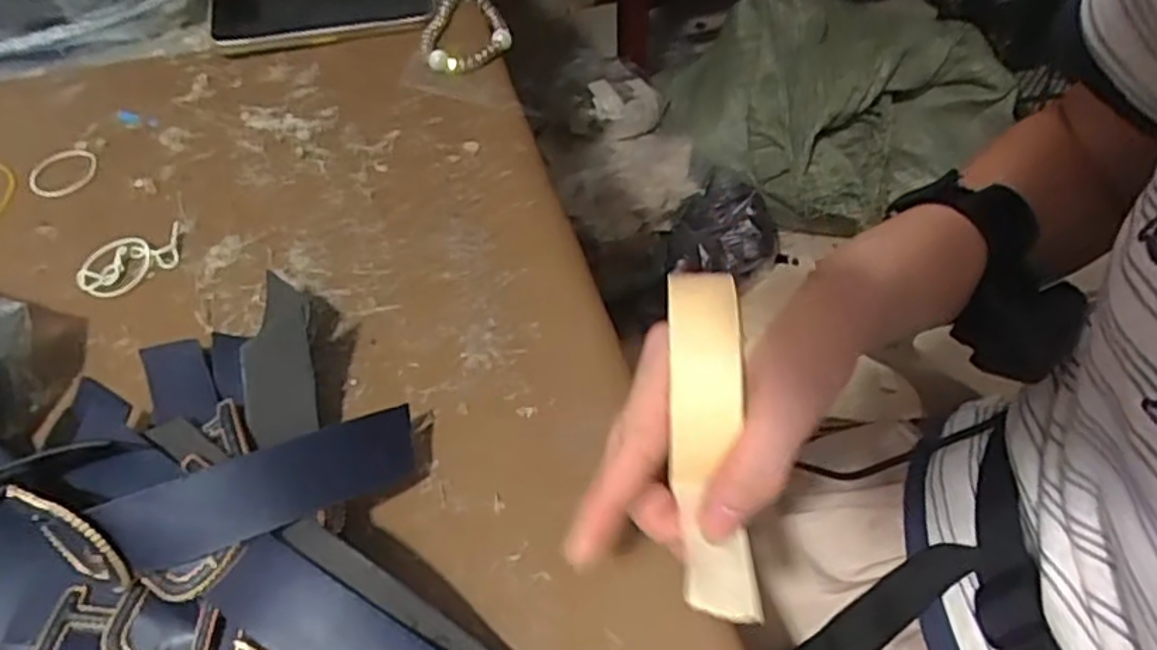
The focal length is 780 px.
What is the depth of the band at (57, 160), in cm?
48.7
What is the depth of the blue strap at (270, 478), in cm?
31.7
